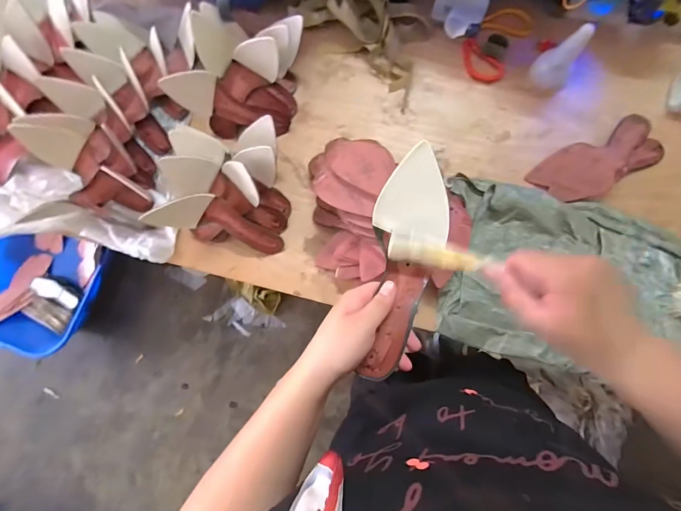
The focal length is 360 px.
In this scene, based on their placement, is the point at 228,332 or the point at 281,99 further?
the point at 228,332

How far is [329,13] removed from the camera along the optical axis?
70.2 centimetres

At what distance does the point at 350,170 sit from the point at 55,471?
1.626 meters

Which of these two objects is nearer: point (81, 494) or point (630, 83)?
point (630, 83)

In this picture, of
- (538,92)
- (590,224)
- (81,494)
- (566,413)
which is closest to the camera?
(590,224)

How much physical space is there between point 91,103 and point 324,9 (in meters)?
0.481

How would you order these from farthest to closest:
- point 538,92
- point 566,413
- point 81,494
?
1. point 81,494
2. point 566,413
3. point 538,92

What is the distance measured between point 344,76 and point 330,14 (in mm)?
119

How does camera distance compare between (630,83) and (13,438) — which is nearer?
(630,83)

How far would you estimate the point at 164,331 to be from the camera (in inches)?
54.36

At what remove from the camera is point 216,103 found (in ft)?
2.209

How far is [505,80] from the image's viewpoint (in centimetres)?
69.0

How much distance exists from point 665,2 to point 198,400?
1.596 m

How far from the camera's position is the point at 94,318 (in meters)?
1.428

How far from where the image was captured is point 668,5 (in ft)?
1.810

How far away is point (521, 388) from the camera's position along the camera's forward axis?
636 mm

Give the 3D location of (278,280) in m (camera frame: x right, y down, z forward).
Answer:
(-0.116, 0.046, 0.669)

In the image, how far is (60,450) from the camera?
4.438 ft

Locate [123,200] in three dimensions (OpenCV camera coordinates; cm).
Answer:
(-41.6, -10.6, 68.6)

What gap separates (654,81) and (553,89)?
0.166m

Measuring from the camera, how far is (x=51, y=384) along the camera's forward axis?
140.5 centimetres

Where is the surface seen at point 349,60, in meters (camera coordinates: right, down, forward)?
(0.018, -0.393, 0.718)

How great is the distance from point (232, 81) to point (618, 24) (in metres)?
0.691
